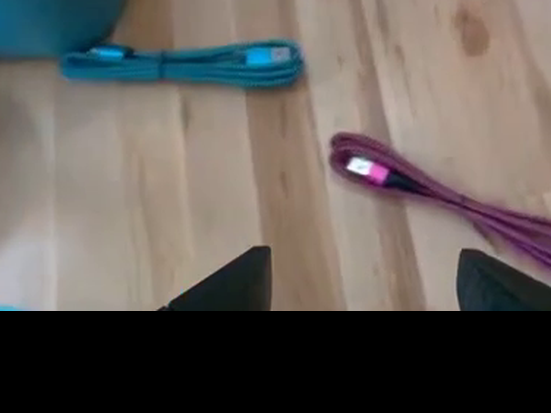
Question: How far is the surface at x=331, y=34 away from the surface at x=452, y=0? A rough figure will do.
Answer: They're about 0.08 meters apart.

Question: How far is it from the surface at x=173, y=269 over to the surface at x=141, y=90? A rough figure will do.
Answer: That's roughly 0.13 meters.

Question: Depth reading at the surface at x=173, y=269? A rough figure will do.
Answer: About 0.29 meters from the camera.

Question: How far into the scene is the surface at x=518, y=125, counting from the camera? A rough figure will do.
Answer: The surface at x=518, y=125 sits about 0.28 meters away.

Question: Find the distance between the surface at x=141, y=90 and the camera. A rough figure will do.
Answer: Close to 0.34 meters.

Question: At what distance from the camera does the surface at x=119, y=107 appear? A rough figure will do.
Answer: Roughly 0.34 meters from the viewpoint.

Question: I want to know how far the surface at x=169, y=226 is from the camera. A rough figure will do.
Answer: About 0.30 meters from the camera.

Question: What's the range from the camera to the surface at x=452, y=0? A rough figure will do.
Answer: It's 0.31 meters away.

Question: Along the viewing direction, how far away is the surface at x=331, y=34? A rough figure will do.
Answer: I'd estimate 0.32 meters.

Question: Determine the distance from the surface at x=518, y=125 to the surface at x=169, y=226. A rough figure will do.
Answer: Straight line: 0.22 meters.

